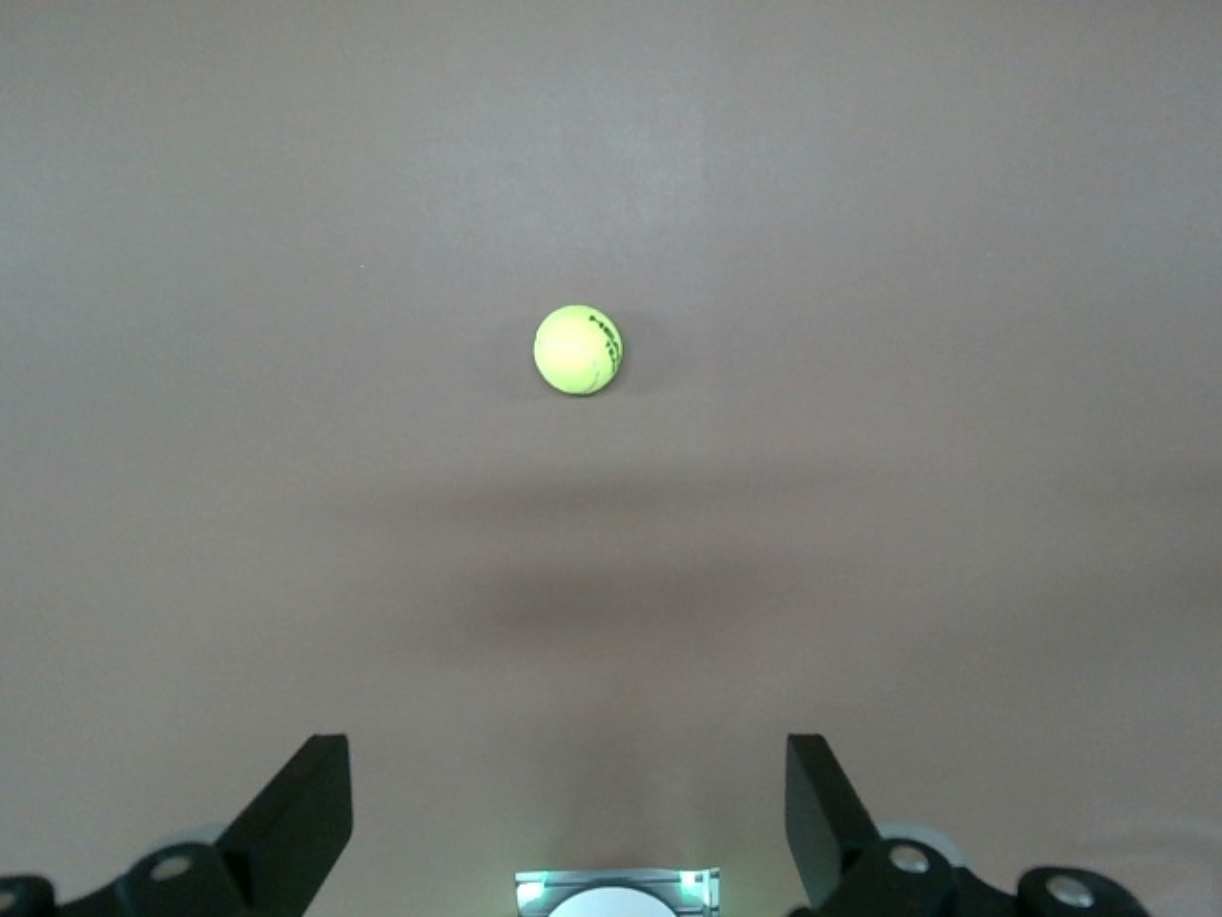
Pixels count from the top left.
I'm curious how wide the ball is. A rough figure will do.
7 centimeters
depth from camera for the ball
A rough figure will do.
53 centimeters
